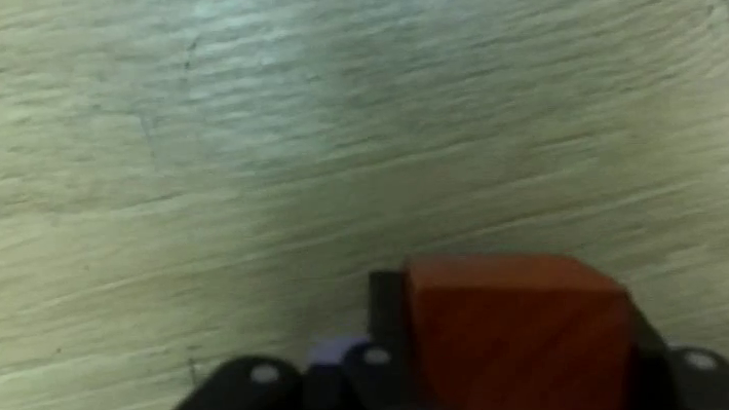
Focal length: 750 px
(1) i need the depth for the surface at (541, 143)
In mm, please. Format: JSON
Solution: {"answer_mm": 184}
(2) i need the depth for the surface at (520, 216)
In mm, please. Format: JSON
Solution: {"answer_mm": 185}
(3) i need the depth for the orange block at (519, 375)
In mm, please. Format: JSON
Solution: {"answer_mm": 139}
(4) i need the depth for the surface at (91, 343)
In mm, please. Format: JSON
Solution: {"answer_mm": 183}
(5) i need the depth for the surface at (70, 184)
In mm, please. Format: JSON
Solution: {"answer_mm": 180}
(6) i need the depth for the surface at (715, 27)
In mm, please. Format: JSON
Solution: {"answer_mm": 184}
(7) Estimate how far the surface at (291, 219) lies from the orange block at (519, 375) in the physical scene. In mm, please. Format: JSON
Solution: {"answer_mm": 70}
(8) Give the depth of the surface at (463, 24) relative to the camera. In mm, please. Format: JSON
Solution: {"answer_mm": 181}
